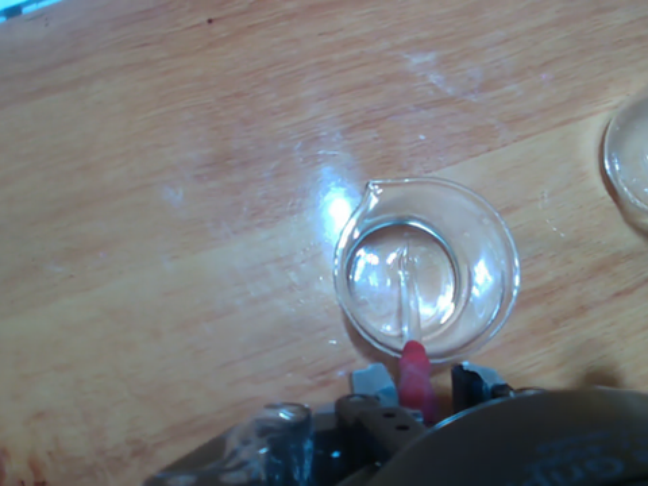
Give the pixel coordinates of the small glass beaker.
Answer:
(427, 276)

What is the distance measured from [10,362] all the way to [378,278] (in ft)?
0.66

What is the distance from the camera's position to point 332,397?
31.7 centimetres

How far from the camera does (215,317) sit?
325 mm

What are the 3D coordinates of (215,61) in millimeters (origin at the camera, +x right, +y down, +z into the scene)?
(-61, -102, 342)

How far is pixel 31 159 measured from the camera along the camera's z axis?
339 mm

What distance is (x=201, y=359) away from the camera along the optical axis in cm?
32.3

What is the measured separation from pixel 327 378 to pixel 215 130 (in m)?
0.15

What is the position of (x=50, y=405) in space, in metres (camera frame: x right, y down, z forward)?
(-0.145, 0.086, 0.323)

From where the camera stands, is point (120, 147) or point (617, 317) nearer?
point (617, 317)

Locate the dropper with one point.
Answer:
(416,371)

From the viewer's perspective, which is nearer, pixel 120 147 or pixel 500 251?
pixel 500 251

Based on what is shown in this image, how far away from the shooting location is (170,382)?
322mm

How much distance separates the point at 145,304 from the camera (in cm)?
32.7

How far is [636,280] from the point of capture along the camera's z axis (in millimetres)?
318

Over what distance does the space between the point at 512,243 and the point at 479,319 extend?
0.04 metres

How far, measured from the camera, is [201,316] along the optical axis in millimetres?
325

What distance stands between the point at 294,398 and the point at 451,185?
5.46 inches
